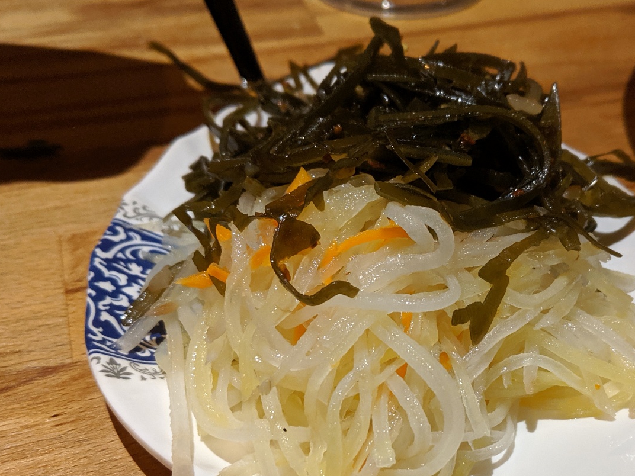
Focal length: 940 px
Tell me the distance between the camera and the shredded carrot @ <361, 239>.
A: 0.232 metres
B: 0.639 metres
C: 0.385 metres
A
